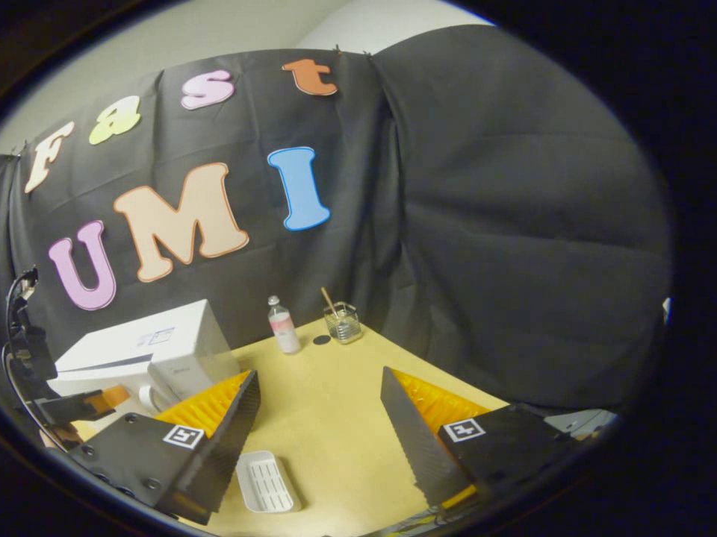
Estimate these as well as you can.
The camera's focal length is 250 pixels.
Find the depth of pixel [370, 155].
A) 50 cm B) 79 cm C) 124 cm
B

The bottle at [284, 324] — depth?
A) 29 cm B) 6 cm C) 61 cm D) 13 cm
C

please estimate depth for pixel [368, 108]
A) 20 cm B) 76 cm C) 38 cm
B

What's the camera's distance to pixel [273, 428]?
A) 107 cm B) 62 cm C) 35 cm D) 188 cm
C

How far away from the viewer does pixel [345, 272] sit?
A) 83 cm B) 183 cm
A

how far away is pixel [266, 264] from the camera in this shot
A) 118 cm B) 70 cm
B

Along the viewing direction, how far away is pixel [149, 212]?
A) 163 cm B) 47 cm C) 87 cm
B

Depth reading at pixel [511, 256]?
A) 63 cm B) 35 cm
A

